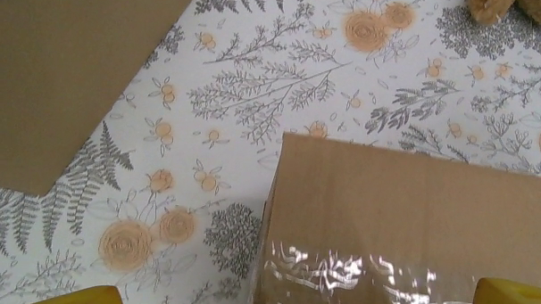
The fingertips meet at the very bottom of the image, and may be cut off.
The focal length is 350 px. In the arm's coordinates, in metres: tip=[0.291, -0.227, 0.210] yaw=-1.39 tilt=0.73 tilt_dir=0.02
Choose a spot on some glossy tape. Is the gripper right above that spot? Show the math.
Glossy tape: at (357, 284)
Spot straight below the gripper: (283, 291)
Gap right in the image ≈ 0.028 m
Gap up in the image ≈ 0.002 m
Image right, in the arm's axes = (cos(yaw), sin(yaw)) = (cos(-1.39), sin(-1.39)) = (0.180, -0.984)
Image up, in the arm's axes = (-sin(yaw), cos(yaw)) = (0.984, 0.180)
Move = gap right × image right + gap up × image up = 0.028 × (0.180, -0.984) + 0.002 × (0.984, 0.180) = (0.007, -0.027) m
Goal = tip + move = (0.291, -0.227) + (0.007, -0.027) = (0.298, -0.254) m
Distance to move = √(0.007² + (-0.027)²) = 0.028 m
Lined up (within 0.02 m)? 0.028 ≥ 0.02, so no
